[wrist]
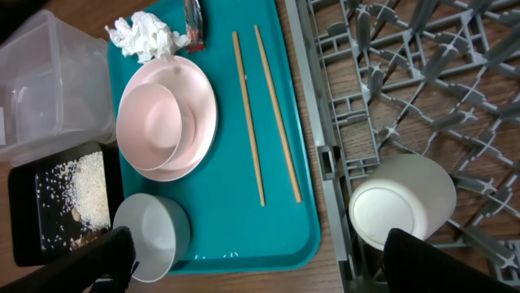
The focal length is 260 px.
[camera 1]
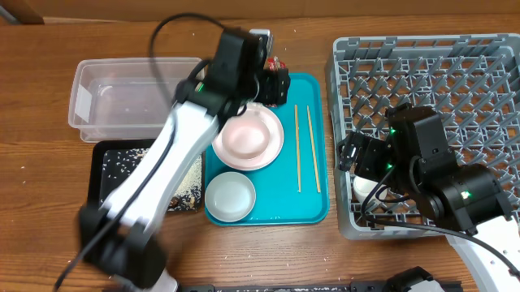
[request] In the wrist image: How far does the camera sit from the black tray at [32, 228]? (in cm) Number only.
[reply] 52.2
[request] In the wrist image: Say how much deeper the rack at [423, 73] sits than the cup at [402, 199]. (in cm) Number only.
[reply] 7.4
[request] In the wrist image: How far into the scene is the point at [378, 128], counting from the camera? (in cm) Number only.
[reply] 29.5
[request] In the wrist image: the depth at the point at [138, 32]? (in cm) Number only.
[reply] 41.3
